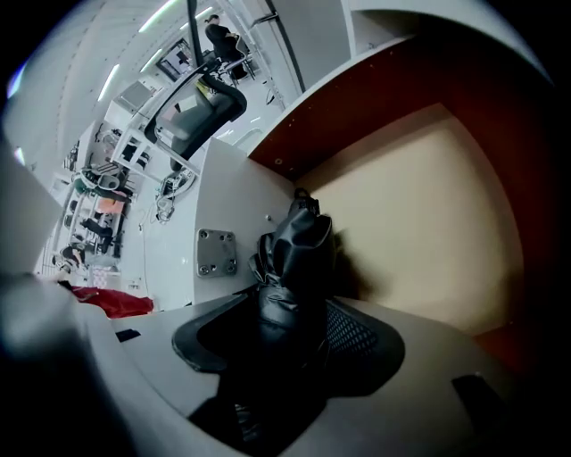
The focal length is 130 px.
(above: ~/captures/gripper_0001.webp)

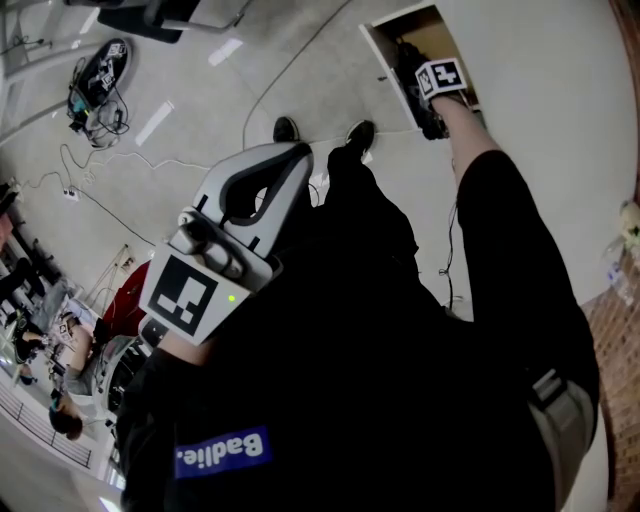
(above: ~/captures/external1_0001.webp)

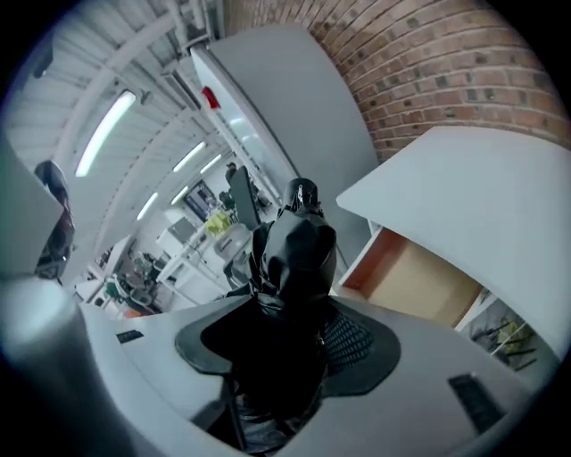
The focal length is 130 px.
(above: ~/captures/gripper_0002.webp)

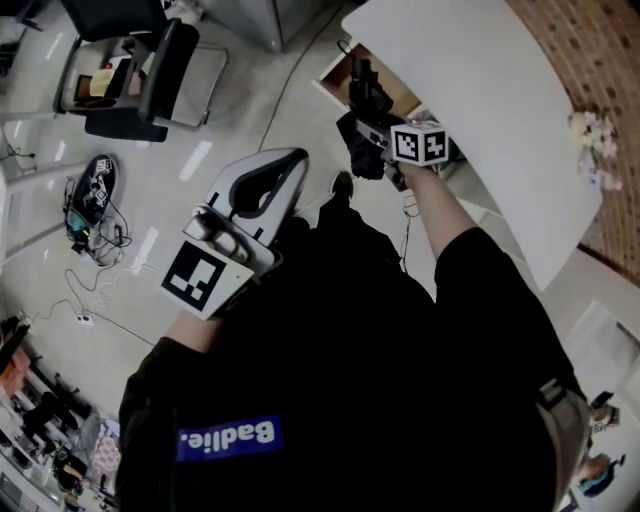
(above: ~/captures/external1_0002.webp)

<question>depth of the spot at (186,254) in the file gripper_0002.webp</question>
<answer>48.0 in</answer>
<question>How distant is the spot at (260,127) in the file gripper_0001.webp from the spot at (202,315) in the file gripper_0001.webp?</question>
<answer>52.9 in</answer>
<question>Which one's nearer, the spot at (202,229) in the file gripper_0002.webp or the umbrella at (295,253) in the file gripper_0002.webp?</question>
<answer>The umbrella at (295,253) in the file gripper_0002.webp</answer>
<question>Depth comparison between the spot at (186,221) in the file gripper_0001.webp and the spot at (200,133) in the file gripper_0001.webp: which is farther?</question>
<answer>The spot at (186,221) in the file gripper_0001.webp</answer>
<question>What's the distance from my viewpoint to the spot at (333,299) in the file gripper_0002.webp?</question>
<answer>3.2 in</answer>
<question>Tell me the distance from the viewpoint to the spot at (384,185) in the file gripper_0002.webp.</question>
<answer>10.0 in</answer>
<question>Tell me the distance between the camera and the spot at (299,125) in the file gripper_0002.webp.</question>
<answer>18.4 in</answer>
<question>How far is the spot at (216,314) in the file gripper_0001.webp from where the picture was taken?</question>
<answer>2.4 in</answer>
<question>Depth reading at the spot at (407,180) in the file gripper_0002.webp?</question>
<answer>8.7 in</answer>
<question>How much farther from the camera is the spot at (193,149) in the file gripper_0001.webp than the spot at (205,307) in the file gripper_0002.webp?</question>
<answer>17.5 in</answer>
